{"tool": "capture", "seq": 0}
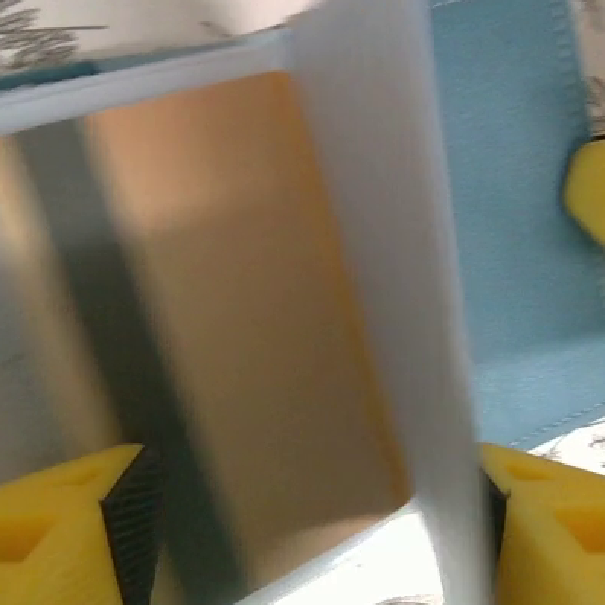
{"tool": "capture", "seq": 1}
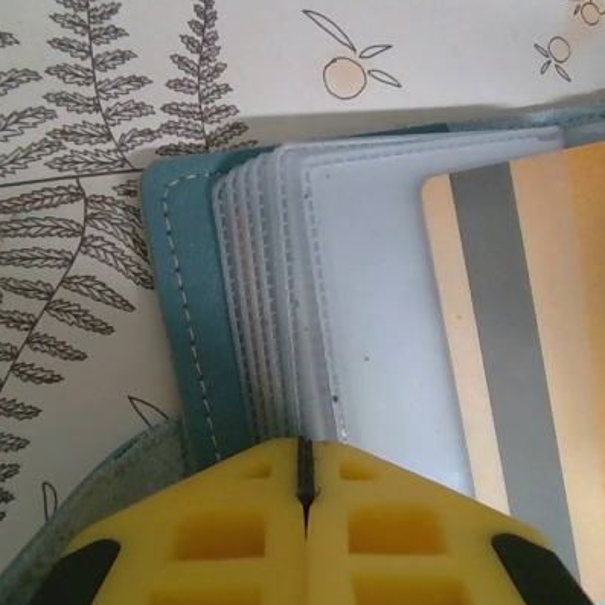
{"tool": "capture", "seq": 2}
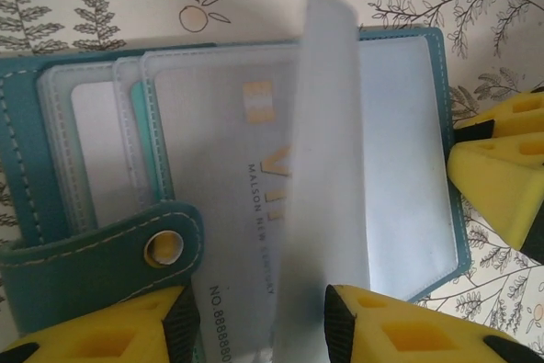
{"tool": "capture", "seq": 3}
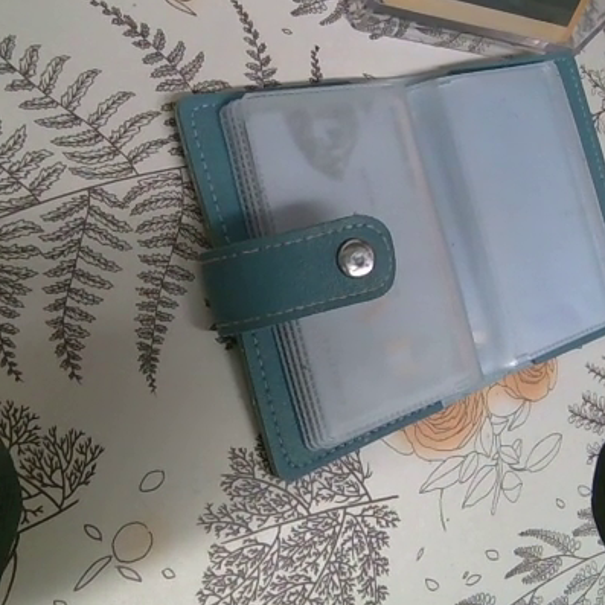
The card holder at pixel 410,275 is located nine centimetres from the end effector's fingertips.
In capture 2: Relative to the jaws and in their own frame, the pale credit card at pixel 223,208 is one centimetre left, two centimetres up and two centimetres forward.
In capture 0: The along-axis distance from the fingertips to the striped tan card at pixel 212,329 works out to three centimetres.
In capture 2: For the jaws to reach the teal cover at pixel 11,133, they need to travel six centimetres left, four centimetres up and one centimetre forward.
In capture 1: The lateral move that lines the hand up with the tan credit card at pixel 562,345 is five centimetres right.
